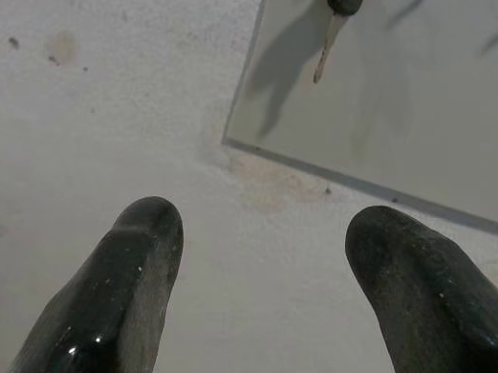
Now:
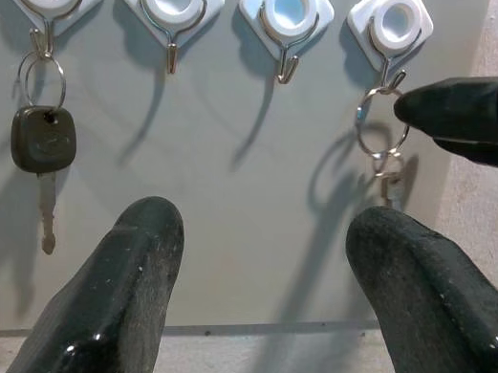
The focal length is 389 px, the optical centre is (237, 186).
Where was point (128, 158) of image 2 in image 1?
[396, 22]
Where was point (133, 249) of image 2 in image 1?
on the gripper
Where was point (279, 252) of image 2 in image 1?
[490, 145]
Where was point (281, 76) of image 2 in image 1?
out of view
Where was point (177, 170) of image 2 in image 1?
[432, 44]
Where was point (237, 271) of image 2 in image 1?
[445, 152]
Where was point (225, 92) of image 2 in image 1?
out of view
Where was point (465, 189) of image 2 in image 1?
out of view
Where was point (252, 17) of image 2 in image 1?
out of view
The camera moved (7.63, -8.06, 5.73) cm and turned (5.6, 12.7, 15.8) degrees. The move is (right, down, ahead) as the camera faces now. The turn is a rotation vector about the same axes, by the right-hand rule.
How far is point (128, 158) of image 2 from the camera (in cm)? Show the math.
Match in image 1: (396, 22)
Lens distortion: small
With the camera's turn undone = (396, 22) rotated by (-5.6, -12.7, -15.8) degrees = (259, 49)
Disparity in x = 259 - 128 = 131 px
Pixels from centre = 259 - 237 = 22 px
Depth = (focal length * move right - pixels from centre * move ahead) / disparity = (389 * 7.63 - 22 * 5.73) / 131 = (2968.07 - 126.06) / 131 = 2842.01 / 131 = 21.7 cm
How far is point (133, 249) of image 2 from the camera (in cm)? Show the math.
Match in image 1: it moves with the camera, so can't triangulate
Estimated depth: about 7.2 cm
